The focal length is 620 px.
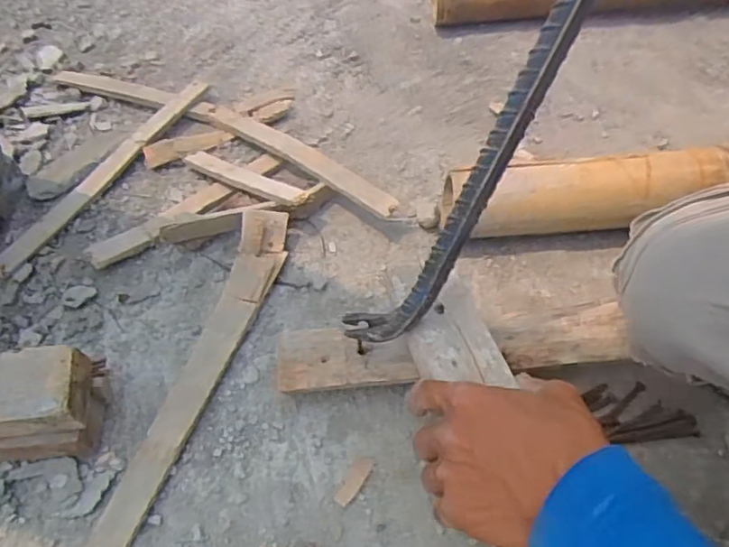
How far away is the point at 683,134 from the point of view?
0.65 metres

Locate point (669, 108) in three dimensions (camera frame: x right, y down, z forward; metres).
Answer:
(0.331, -0.178, 0.667)

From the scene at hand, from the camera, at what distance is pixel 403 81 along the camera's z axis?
2.401 feet

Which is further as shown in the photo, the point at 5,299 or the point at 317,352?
the point at 5,299

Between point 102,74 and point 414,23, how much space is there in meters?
0.40

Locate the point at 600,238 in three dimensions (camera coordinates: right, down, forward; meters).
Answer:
(0.222, -0.033, 0.580)

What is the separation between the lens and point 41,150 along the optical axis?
69.1 cm

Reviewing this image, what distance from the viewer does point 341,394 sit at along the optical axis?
1.690 feet

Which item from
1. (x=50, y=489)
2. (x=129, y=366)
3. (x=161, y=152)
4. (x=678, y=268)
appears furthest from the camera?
(x=161, y=152)

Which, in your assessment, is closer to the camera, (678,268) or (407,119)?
(678,268)

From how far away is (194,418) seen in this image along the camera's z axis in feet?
1.65

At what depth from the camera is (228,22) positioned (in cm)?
83.5

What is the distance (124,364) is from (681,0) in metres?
0.74

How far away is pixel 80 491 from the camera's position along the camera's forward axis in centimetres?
47.9

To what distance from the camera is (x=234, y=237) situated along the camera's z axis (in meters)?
0.62

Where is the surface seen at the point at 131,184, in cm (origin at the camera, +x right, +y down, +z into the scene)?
(-25.3, -9.6, 66.7)

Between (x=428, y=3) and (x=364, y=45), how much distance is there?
0.11m

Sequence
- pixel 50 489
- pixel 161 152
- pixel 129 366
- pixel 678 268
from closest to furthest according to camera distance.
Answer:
pixel 678 268 < pixel 50 489 < pixel 129 366 < pixel 161 152

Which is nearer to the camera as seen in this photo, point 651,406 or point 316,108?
point 651,406

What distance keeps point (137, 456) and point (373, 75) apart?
497 mm

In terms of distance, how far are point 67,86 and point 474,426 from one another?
671 millimetres

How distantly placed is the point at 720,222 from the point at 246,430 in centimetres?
37.3

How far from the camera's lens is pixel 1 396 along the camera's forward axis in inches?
17.45
